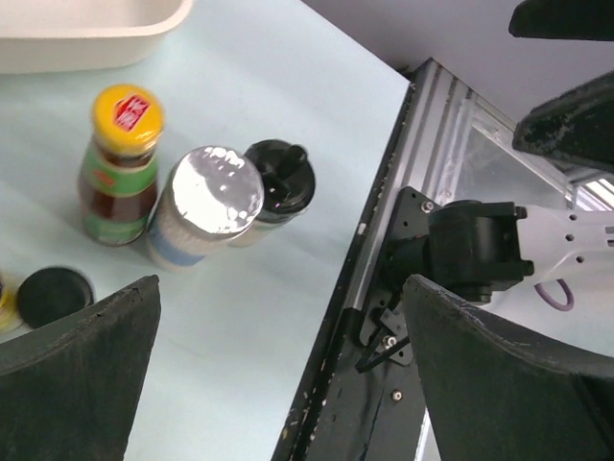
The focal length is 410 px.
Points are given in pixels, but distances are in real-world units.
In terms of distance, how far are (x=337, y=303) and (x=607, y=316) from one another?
1.503 ft

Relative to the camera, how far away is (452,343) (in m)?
0.107

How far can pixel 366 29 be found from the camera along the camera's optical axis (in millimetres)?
585

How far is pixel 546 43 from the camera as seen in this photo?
1.693 feet

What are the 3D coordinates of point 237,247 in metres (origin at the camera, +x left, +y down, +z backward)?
(0.068, 0.016, -0.399)

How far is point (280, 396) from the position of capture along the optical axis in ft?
1.260

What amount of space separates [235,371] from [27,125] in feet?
0.923

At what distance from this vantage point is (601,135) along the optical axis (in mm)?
128

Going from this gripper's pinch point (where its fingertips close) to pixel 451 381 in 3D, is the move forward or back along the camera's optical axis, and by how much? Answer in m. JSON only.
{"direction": "back", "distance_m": 0.041}

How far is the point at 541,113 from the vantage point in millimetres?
133

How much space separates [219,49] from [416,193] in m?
0.282

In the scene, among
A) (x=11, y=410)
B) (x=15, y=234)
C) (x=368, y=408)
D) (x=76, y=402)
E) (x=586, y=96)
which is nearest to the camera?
(x=11, y=410)

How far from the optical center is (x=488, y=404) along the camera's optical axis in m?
0.089

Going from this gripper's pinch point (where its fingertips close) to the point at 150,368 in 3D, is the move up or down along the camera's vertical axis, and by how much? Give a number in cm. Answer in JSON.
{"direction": "down", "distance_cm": 9.6}

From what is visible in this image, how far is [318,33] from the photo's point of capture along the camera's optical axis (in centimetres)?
51.2

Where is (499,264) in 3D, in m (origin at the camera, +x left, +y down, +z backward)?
(-0.155, 0.028, -0.341)

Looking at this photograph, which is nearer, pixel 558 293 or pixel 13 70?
pixel 13 70

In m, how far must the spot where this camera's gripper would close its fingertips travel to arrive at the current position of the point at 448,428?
0.069

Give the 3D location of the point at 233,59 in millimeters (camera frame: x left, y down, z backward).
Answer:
(81, -188, -448)

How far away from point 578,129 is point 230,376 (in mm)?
326

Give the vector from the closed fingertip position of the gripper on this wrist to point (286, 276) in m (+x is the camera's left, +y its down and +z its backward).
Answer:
(0.012, 0.027, -0.267)

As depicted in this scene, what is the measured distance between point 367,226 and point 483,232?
0.152 metres

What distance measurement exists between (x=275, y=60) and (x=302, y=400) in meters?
0.367

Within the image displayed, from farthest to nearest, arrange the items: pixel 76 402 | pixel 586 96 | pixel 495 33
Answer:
pixel 495 33, pixel 586 96, pixel 76 402

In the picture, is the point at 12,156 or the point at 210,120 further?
the point at 210,120

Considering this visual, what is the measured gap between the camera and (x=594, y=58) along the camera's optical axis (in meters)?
0.510

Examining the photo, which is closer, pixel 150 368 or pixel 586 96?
pixel 586 96
